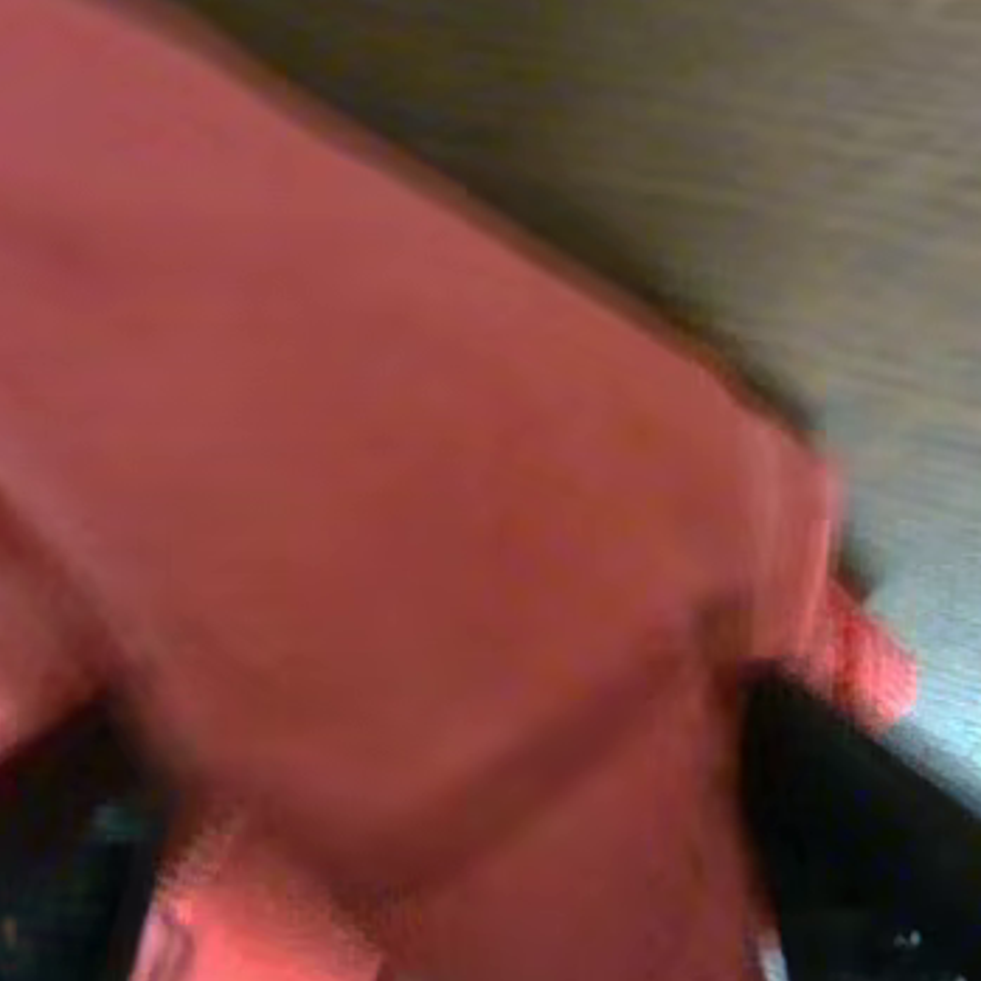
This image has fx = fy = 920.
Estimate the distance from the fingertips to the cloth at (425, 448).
approx. 2 in
